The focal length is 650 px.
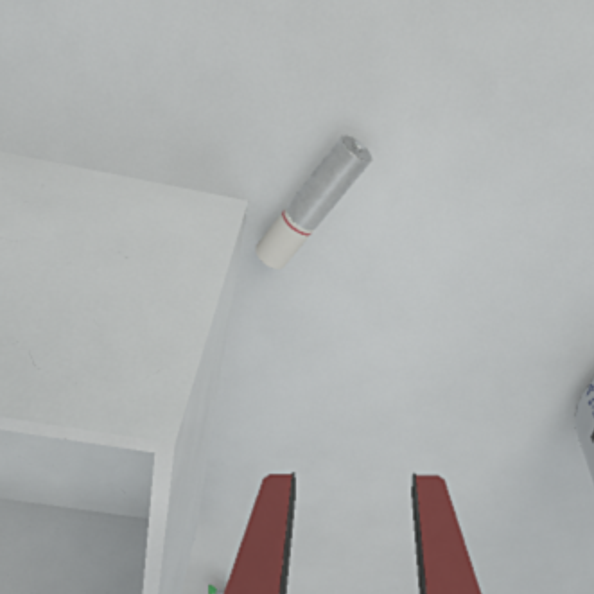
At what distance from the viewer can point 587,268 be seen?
0.194 metres

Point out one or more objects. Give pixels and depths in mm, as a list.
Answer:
- battery (313, 201): 177 mm

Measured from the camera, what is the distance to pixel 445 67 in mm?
160

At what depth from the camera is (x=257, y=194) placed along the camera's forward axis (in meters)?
0.189

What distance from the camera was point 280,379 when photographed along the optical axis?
23.5 cm

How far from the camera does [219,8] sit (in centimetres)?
15.7

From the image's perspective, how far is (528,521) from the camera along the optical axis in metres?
0.275

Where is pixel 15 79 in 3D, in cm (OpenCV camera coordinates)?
(-7.3, -5.7, 17.4)

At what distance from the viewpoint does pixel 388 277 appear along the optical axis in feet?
0.666

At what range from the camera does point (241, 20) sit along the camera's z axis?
0.158 metres
